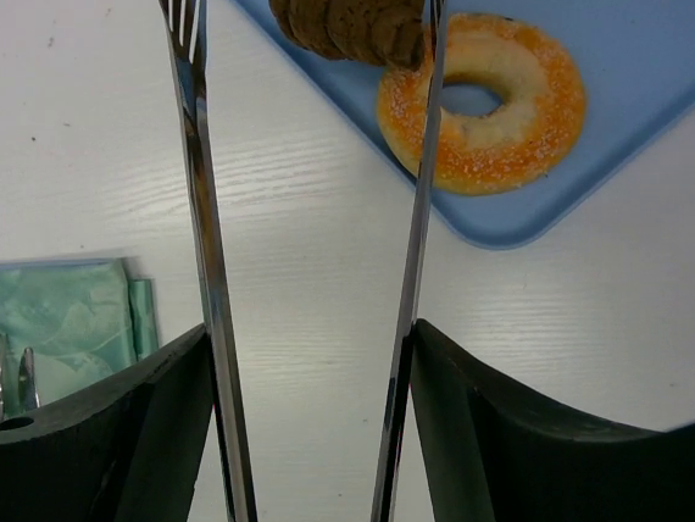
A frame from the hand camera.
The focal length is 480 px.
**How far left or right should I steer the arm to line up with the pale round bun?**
Right: 8.3 centimeters.

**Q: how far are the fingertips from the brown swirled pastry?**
13.2 centimeters.

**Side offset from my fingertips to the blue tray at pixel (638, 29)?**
Right: 15.4 centimeters.

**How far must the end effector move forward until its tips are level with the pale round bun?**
10.1 centimeters.

